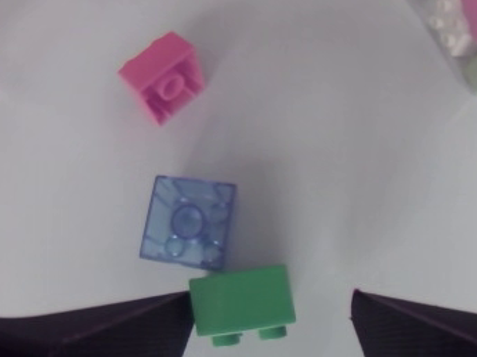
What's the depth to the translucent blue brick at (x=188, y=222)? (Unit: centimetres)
~11.0 cm
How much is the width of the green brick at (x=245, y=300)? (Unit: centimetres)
~1.9 cm
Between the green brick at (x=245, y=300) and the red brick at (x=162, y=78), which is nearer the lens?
The green brick
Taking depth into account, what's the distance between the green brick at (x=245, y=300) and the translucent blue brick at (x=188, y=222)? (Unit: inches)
~1.4 in
